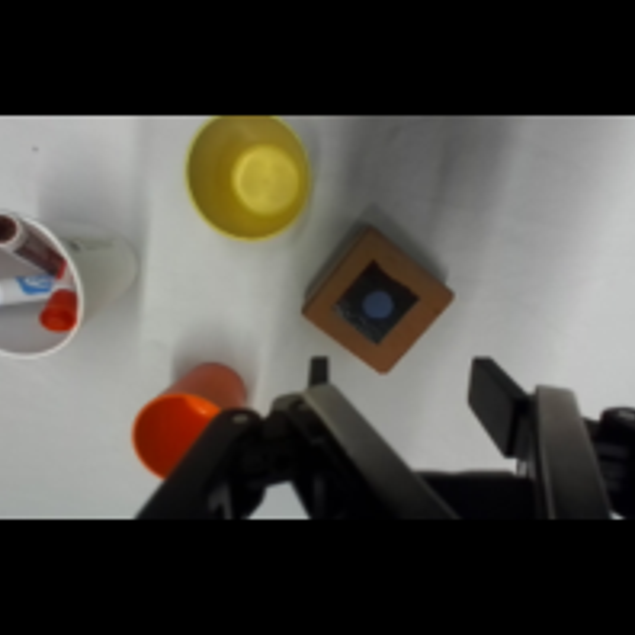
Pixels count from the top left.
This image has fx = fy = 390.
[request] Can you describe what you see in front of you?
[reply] I'm looking down at a pale surface with a few containers and a brown boxy object on it. There is a yellow cup, an orange cup, and a white container with some marker-like items inside. My dark gripper is visible along the bottom of the view.
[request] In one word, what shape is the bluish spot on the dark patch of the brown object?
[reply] Circle.
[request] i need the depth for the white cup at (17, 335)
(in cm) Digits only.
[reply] 27.5
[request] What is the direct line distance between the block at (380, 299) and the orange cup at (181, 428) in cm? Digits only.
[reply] 21.9
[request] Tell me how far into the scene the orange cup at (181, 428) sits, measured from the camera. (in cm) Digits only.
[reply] 36.2
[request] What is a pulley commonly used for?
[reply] A pulley is commonly used to help lift heavy loads with a rope or cable.
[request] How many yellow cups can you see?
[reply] There is one yellow cup.
